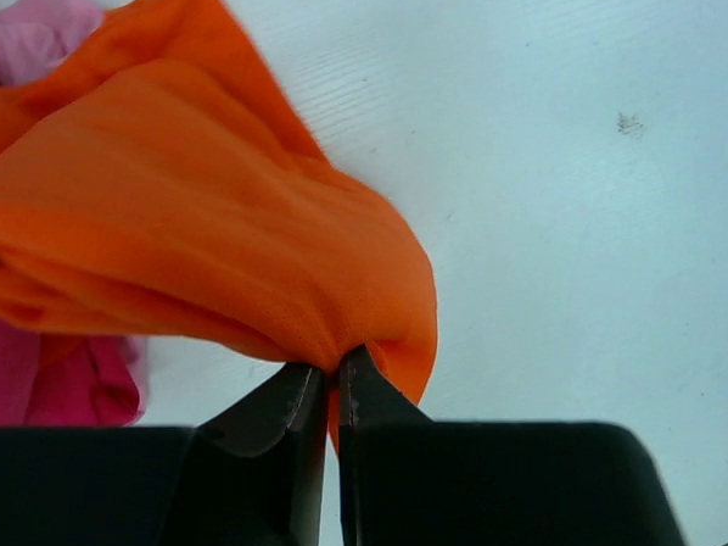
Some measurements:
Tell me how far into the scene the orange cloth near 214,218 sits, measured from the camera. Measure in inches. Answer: approx. 7.2 inches
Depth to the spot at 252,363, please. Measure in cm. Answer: approx. 31.8 centimeters
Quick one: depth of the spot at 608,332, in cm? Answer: approx. 36.7 centimeters
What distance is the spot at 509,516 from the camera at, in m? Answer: approx. 0.030 meters
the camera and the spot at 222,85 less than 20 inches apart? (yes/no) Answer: yes
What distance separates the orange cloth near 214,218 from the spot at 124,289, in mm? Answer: approx. 42 millimeters
